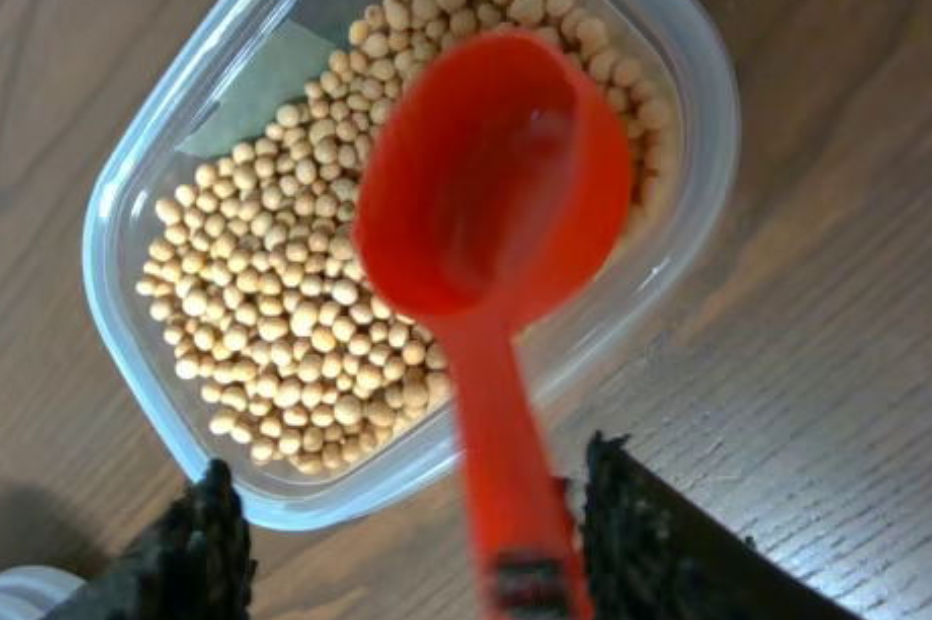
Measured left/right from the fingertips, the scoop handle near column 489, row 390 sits 1.7 centimetres right.
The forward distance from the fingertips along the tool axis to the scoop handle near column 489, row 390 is 3.1 centimetres.
